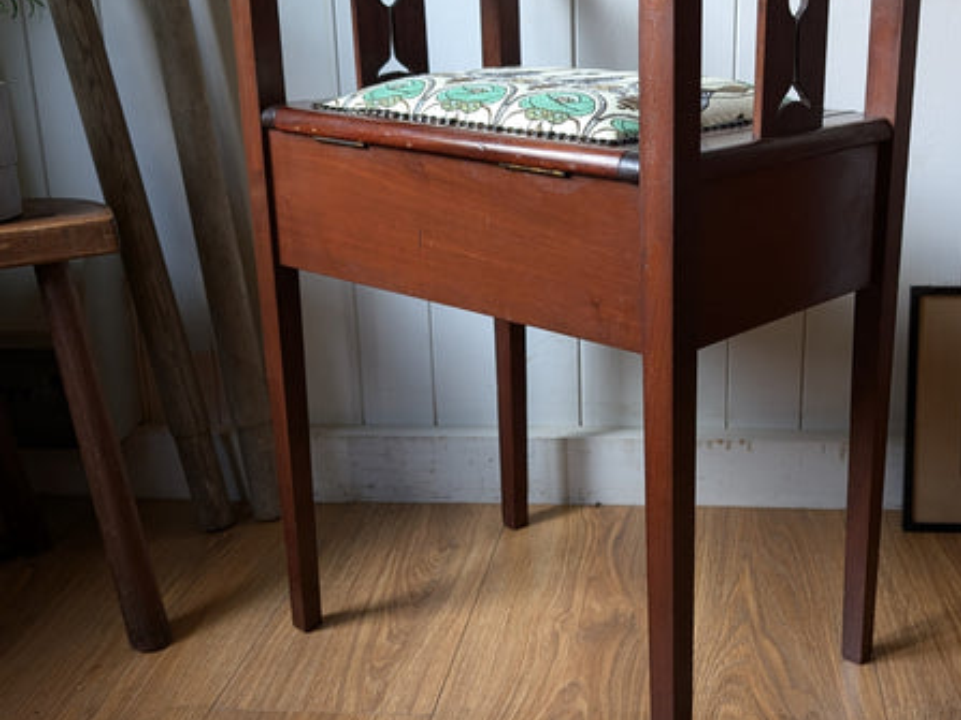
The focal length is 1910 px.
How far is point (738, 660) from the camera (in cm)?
202.7
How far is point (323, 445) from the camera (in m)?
2.44
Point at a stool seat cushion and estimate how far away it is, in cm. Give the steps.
Location: (540, 104)
Opposite edges: (321, 104), (751, 108)
Size in pixels = sqrt((751 - 321)**2 + (108 - 104)**2) = 430 px
Actual size ~ 40.2 cm
Distance = focal length * actual size / size in pixels = 1910 * 40.2 / 430 = 178.6 cm
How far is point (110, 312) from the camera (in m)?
2.41
